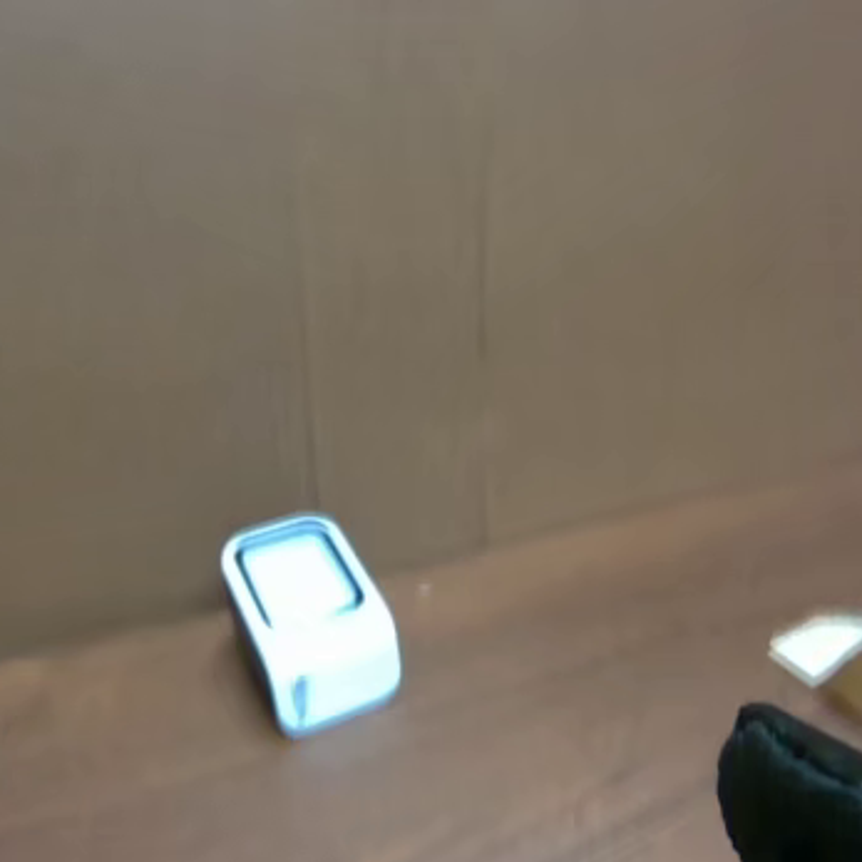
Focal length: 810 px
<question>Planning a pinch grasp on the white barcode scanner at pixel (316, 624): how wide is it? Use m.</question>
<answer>About 0.091 metres across.</answer>
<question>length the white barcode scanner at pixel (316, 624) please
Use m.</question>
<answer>It comes to about 0.142 metres.</answer>
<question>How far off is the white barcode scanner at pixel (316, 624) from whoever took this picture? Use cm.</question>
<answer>That's 52.4 centimetres.</answer>
